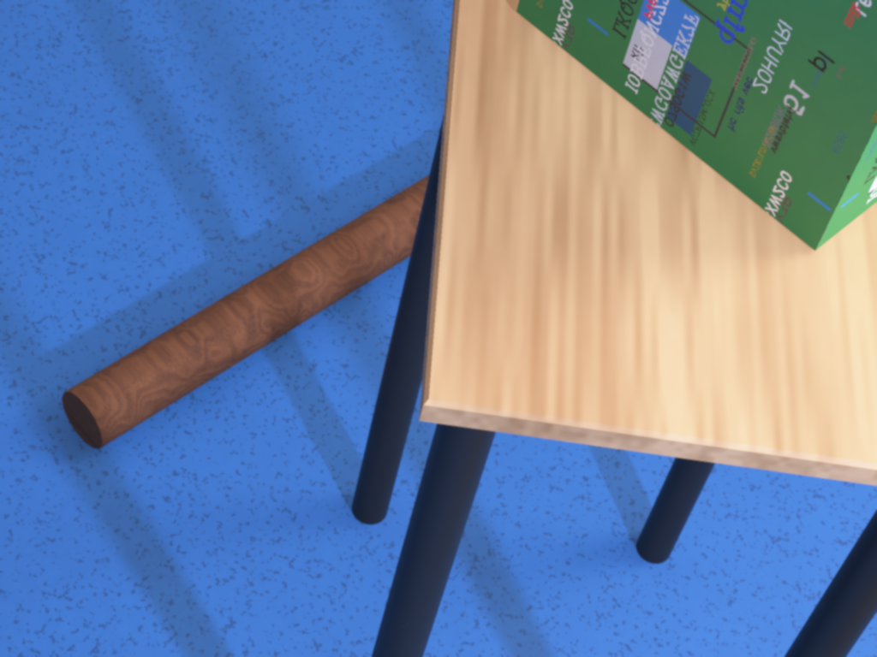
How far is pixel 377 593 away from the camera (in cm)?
72.4

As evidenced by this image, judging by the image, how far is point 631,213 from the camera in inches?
18.31

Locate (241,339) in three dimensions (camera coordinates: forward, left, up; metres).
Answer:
(0.759, 0.076, -0.004)

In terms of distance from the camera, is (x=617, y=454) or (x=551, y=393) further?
(x=617, y=454)

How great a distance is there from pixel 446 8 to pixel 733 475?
0.899ft

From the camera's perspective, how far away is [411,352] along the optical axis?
656 millimetres

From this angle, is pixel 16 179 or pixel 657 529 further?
pixel 16 179

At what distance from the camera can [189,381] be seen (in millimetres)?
748

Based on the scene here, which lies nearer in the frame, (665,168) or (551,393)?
(551,393)

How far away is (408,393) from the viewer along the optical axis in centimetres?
67.5

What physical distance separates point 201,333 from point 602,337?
0.34 m

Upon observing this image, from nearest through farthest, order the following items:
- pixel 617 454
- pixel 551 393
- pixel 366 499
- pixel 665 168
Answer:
pixel 551 393, pixel 665 168, pixel 366 499, pixel 617 454

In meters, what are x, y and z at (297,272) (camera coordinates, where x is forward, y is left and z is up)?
(0.777, 0.056, 0.022)

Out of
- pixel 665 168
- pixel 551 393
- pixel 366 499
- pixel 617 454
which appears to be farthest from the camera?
pixel 617 454

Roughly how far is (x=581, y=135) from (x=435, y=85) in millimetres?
417

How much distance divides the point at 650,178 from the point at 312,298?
1.056 ft

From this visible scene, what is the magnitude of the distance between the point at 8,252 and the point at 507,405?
0.41 meters

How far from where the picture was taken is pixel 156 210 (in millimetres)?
818

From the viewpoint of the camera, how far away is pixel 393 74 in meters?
0.89

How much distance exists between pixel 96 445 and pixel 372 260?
13.7 centimetres

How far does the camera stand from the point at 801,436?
433 millimetres

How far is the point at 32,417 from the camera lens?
2.450 ft

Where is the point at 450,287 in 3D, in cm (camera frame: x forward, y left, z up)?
(44.3, -0.3, 0.9)
